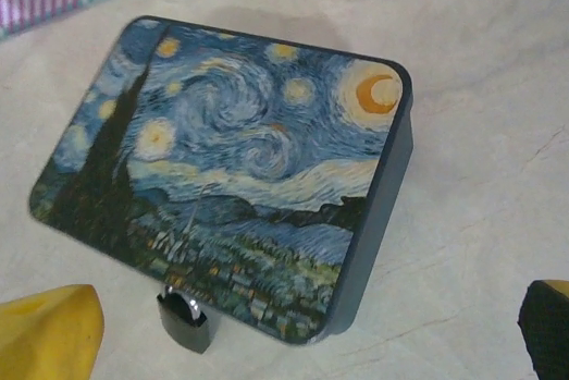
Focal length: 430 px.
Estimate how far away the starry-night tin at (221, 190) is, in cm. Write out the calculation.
Actual size ≈ 12.6 cm
Edges: (177, 287), (290, 42)
Size in the image = √((290 - 177)² + (287 - 42)²) = 270 px
Depth = focal length × actual size / size in the image = 430 × 12.6 / 270 = 20.1 cm
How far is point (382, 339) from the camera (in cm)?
22.2
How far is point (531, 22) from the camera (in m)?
0.267
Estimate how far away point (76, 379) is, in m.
0.085
